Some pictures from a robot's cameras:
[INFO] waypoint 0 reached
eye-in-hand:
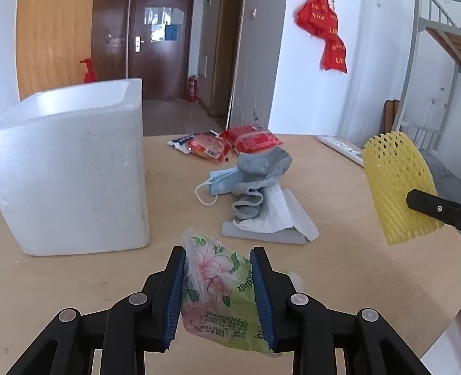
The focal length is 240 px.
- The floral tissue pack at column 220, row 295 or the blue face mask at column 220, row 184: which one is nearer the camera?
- the floral tissue pack
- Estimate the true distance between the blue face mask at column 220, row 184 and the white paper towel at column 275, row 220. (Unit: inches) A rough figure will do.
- approx. 4 inches
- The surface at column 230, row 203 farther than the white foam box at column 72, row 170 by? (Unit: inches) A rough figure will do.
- approx. 7 inches
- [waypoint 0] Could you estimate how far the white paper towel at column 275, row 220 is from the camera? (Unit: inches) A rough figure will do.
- approx. 11 inches
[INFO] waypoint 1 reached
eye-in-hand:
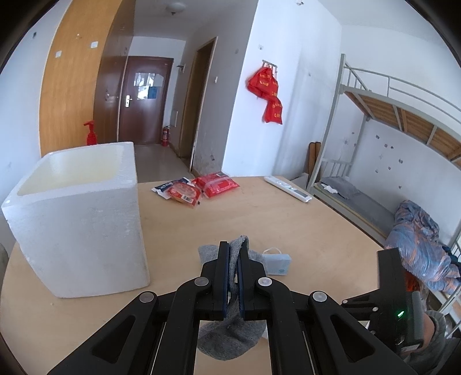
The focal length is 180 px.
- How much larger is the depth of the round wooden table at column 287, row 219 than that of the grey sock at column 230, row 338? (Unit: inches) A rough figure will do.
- approx. 14 inches
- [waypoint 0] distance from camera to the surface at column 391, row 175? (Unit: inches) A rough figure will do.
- approx. 8 inches
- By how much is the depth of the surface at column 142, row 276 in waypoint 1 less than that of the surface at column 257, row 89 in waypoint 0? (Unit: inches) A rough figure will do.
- 65 inches
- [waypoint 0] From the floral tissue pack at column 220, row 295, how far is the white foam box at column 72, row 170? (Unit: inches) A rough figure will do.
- approx. 6 inches
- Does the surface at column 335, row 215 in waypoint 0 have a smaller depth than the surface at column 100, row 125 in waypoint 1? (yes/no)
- yes
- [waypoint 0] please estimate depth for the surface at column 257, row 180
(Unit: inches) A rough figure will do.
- approx. 13 inches
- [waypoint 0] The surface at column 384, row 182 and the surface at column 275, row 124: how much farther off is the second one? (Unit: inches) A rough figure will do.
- approx. 62 inches
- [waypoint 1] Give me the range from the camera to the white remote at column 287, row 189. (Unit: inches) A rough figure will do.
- approx. 23 inches
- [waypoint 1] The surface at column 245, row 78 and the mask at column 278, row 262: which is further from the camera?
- the surface at column 245, row 78
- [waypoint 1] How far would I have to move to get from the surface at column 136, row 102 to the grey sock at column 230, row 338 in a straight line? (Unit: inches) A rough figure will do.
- approx. 161 inches
